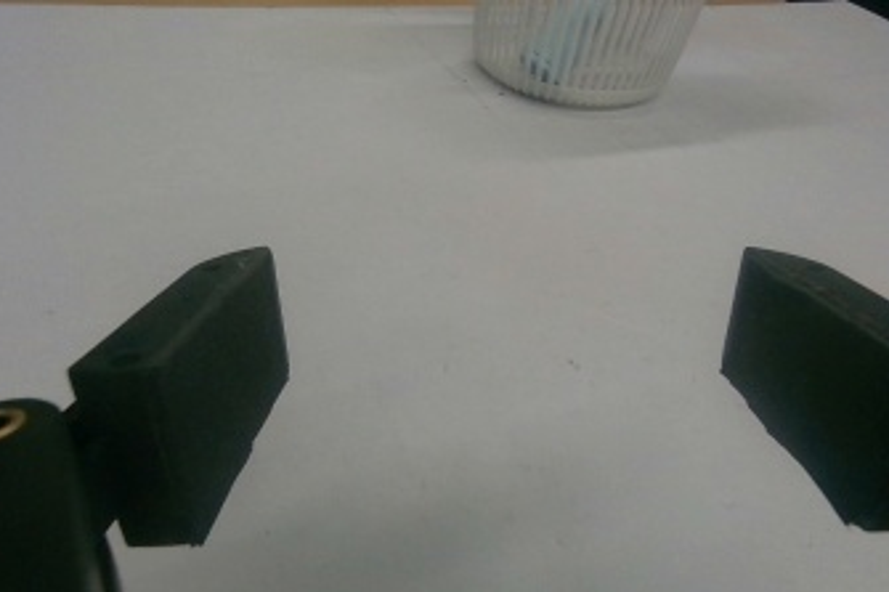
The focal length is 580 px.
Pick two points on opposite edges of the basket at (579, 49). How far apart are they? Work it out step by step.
Physical span ≈ 12.0 cm
Edges: (473, 54), (680, 54)
Span in pixels = 680 - 473 = 207 px
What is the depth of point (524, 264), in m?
0.226
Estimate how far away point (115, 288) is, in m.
0.184
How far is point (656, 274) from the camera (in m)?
0.234
